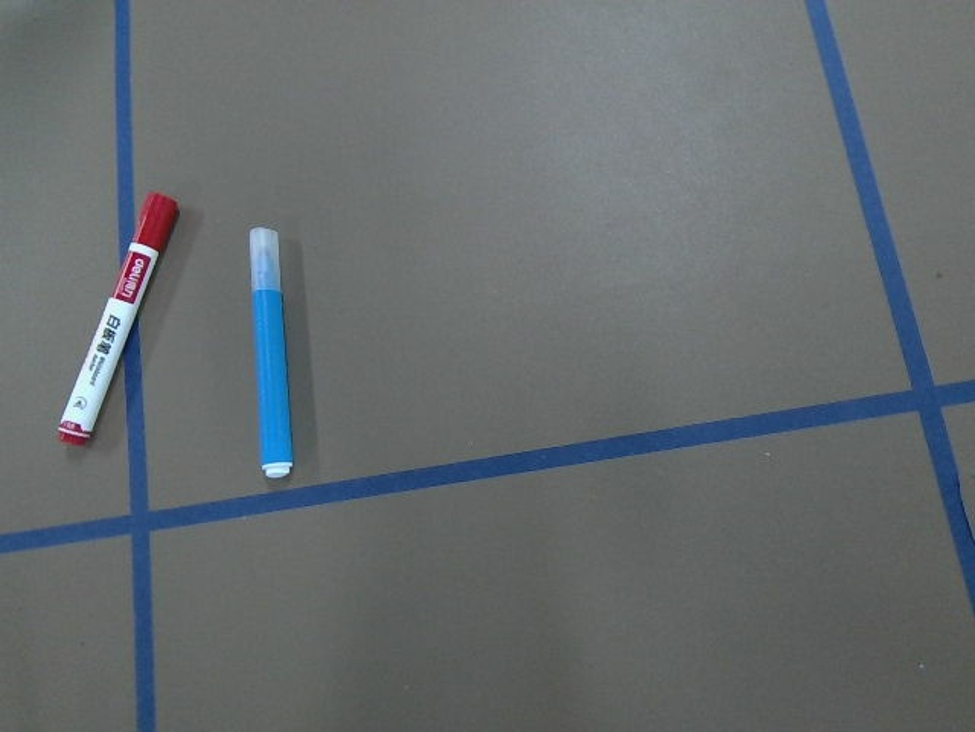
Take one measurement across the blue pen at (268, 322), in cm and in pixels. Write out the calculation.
True size ≈ 13.5 cm
Edges: (262, 227), (278, 477)
Size in the image = sqrt((278 - 262)^2 + (477 - 227)^2) = 251 px
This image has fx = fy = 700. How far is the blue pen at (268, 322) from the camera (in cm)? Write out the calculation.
Depth = focal length * true size / size in the image = 700 * 13.5 / 251 = 37.6 cm
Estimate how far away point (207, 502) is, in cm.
36.5
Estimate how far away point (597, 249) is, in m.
0.364
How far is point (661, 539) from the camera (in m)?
0.331
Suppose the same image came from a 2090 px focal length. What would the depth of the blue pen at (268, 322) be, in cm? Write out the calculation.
Depth = focal length * true size / size in the image = 2090 * 13.5 / 251 = 112.4 cm
